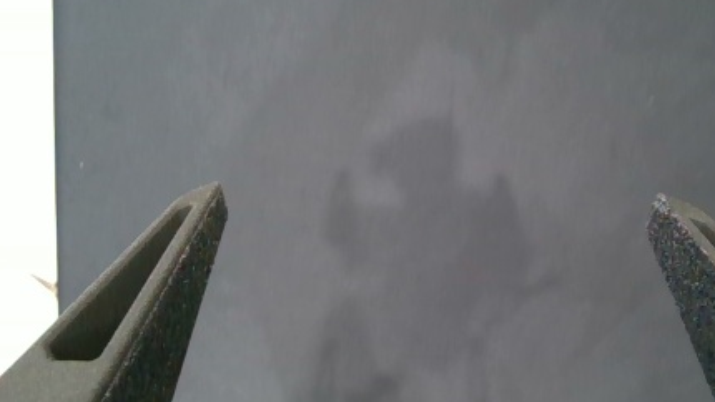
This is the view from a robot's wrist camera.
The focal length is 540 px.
Q: distance from camera to point <193, 133>?
A: about 39.2 cm
Q: Please estimate how far point <85, 384> lies from point <193, 133>.
A: about 33.7 cm
Q: Distance, point <644, 391> to point <83, 308>?
A: about 40.5 cm
Q: Is the gap between the camera and point <644, 391> smaller than 90 cm? (yes/no)
A: yes
Q: Point <83, 308> is how far from the camera?
A: about 8.6 cm
Q: does point <639, 291> sit closer to the lens than point <85, 384> does
(yes/no)
A: no
Q: Less than 30 cm from the camera: is that where point <72, 223> is? (yes/no)
A: no
